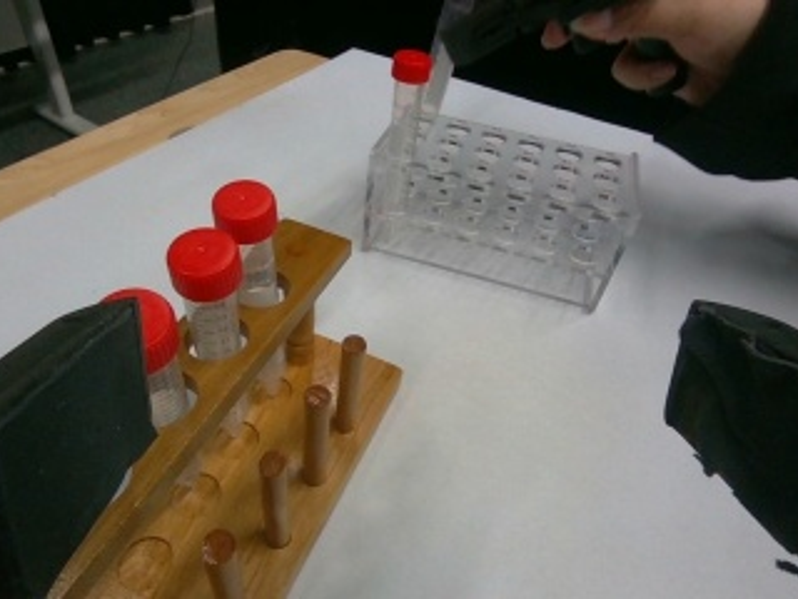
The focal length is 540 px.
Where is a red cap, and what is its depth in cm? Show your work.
Position in the image: (245, 200)
Endpoints: (244, 180), (244, 243)
Apparent size = 243 - 180 = 63 px
Real size ~ 2.1 cm
Depth = focal length * real size / apparent size = 540 * 2.1 / 63 = 18.0 cm
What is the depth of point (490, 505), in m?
0.243
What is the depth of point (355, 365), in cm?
21.6
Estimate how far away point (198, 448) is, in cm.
16.8
